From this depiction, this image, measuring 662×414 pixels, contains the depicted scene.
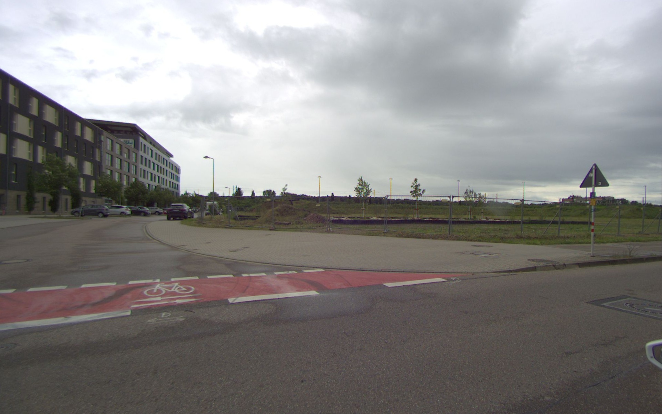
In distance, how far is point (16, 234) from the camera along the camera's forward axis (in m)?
14.9

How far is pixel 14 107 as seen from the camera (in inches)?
1652

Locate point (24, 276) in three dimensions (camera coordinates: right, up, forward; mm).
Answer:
(-5703, -1188, 6277)

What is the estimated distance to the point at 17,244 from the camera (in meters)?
11.5

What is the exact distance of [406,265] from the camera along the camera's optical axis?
817cm

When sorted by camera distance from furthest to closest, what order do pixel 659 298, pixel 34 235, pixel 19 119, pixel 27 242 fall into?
1. pixel 19 119
2. pixel 34 235
3. pixel 27 242
4. pixel 659 298

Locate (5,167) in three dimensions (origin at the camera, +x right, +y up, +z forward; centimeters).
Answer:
(-3897, 474, 4032)

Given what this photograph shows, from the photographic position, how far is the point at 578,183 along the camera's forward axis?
10634 mm

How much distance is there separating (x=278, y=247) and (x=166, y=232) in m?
9.93

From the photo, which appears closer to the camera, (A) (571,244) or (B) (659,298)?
(B) (659,298)

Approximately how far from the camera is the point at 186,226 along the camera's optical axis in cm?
2155

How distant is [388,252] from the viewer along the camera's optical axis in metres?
10.3

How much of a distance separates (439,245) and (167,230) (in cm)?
1503

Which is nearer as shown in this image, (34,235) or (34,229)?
(34,235)

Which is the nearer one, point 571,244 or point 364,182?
point 571,244

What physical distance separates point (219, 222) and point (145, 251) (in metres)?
13.4

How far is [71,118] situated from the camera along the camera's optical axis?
56.1 metres

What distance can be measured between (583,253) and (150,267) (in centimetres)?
1204

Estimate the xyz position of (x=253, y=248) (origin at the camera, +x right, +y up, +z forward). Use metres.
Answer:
(-2.61, -1.21, 11.05)

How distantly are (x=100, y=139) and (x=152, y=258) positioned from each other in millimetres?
73553

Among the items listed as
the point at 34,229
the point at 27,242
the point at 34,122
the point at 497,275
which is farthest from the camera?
the point at 34,122

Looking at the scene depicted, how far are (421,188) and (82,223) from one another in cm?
3913

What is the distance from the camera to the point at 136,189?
55.7 m
